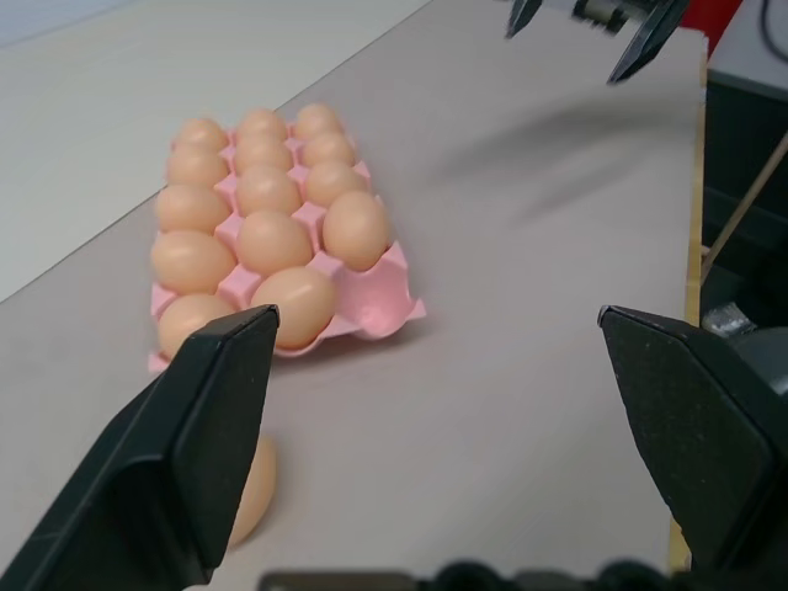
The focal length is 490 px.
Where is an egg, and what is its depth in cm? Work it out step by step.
Location: (302, 292)
Edges: (279, 272), (317, 335)
Apparent size = √((317 - 279)² + (335 - 272)²) = 74 px
Physical size ≈ 3.7 cm
Depth = focal length · physical size / apparent size = 490 · 3.7 / 74 = 24.5 cm
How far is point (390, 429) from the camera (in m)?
0.23
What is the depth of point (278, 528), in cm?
20.1
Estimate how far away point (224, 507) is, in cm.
7.3
